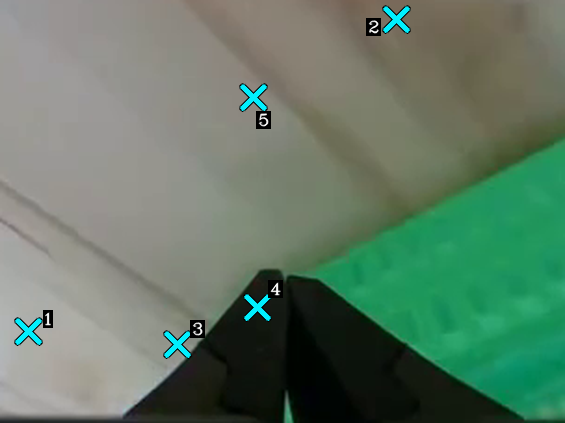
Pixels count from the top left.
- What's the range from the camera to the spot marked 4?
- 3.5 inches
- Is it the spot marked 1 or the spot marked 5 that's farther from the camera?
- the spot marked 1
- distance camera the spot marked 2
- 4.9 inches
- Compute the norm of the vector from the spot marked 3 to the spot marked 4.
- 3.5 inches
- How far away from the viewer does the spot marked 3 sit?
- 6.7 inches
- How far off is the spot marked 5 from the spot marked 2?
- 1.3 inches
